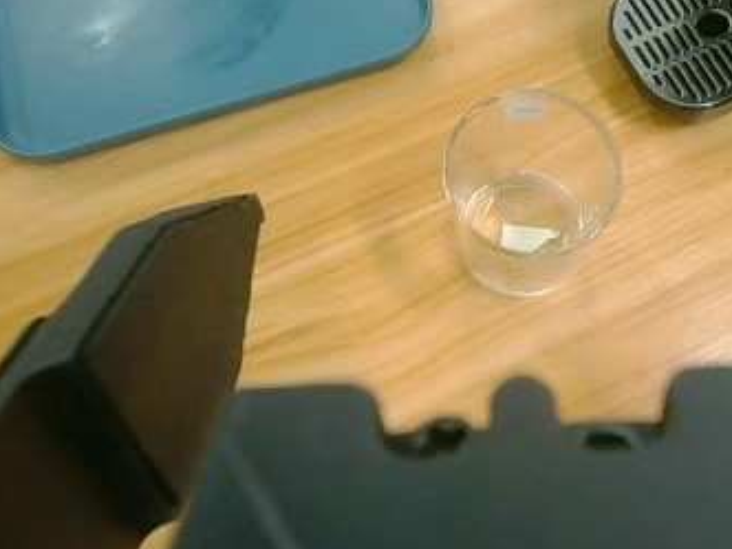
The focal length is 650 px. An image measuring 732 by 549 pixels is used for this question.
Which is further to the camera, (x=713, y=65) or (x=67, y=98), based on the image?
(x=67, y=98)

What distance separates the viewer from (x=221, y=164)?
0.359 metres

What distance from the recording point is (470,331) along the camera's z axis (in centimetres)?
31.6

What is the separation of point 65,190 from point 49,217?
0.015 metres

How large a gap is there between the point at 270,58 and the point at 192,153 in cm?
6.6

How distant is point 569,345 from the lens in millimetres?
306

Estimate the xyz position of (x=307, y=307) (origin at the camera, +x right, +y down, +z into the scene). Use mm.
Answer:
(-27, 16, 332)

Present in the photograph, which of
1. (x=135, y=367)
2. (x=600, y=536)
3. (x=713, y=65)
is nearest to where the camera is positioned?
(x=600, y=536)

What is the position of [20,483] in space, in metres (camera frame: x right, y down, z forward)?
(-0.034, 0.021, 0.076)

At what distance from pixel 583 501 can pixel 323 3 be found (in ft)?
1.217

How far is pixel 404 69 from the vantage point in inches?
14.12

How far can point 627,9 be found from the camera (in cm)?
32.1

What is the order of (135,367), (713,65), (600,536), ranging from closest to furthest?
1. (600,536)
2. (135,367)
3. (713,65)

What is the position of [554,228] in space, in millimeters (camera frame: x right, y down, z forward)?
(95, -23, 321)

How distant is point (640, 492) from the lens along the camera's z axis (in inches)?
1.84

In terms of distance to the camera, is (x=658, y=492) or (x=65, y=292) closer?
(x=658, y=492)

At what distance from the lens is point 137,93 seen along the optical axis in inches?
14.80

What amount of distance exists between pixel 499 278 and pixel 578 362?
56mm

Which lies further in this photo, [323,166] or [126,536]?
[323,166]

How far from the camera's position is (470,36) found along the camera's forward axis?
1.174ft

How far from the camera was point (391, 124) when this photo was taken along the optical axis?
0.351m

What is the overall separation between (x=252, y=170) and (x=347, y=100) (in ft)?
0.203

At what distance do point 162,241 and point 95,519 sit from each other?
0.035 meters
